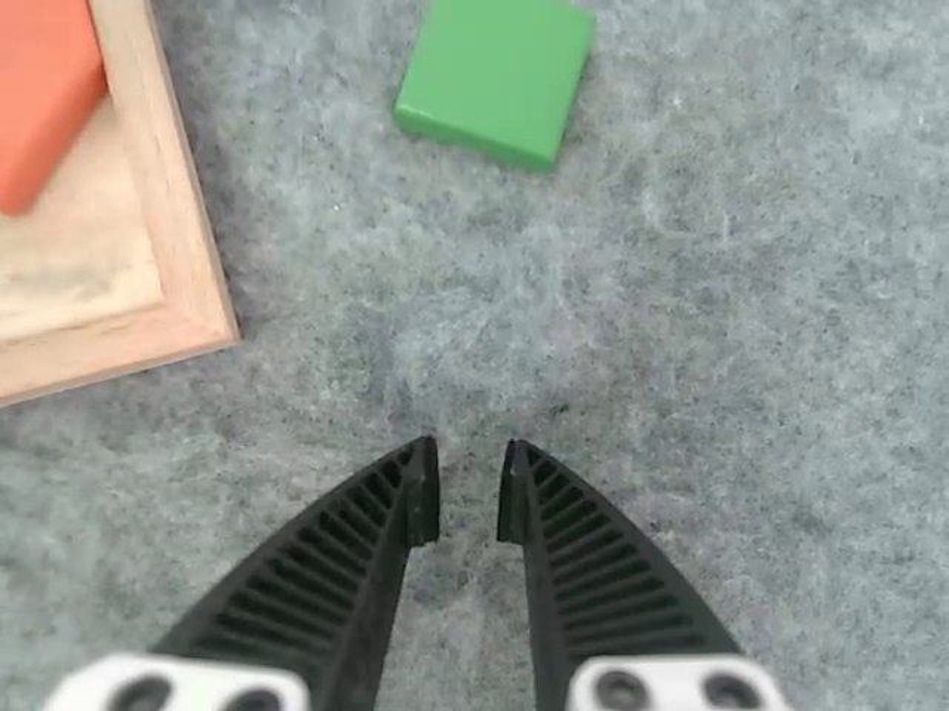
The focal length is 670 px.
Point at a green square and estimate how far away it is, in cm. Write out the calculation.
Pixel: (497, 76)
Edges: (414, 45), (574, 93)
Size in pixels = sqrt((574 - 414)^2 + (93 - 45)^2) = 167 px
True size: about 3.6 cm
Distance from the camera = focal length * true size / size in pixels = 670 * 3.6 / 167 = 14.4 cm
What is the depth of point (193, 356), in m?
0.13
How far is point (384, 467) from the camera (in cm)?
12.0
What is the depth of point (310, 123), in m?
0.15
